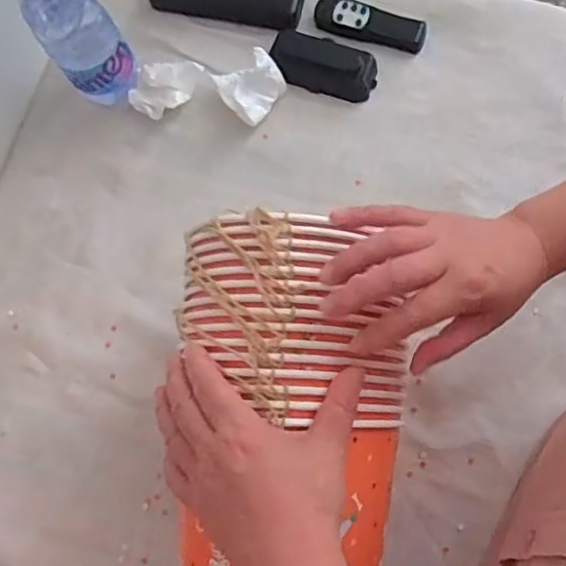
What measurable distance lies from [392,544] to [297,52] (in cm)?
46.3

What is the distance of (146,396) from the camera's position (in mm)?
545

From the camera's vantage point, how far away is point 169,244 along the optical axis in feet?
1.926

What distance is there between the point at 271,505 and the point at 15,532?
308 mm

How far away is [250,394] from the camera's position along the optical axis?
363 millimetres

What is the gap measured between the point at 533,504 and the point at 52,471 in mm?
389

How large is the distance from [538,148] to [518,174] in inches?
1.43

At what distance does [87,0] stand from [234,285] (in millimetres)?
340

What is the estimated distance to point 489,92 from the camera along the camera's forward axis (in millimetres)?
584

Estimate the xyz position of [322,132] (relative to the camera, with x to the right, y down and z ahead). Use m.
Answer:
(0.043, -0.148, 0.604)

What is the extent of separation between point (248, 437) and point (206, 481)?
1.47 inches

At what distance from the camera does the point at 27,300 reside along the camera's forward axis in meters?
0.599

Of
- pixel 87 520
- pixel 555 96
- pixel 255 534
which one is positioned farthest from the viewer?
pixel 555 96

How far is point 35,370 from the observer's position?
573 millimetres

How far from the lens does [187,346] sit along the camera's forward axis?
0.401 m

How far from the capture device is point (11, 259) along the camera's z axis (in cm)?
61.8

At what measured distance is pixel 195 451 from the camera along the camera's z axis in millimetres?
354

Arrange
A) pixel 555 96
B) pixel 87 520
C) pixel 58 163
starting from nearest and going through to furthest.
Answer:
1. pixel 87 520
2. pixel 555 96
3. pixel 58 163

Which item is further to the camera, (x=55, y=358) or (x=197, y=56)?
(x=197, y=56)

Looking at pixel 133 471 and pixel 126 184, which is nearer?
pixel 133 471

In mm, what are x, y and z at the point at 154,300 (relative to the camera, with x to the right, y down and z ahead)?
(-111, 17, 572)

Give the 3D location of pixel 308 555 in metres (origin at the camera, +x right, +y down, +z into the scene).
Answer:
(0.014, 0.137, 0.299)

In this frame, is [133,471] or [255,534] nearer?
[255,534]
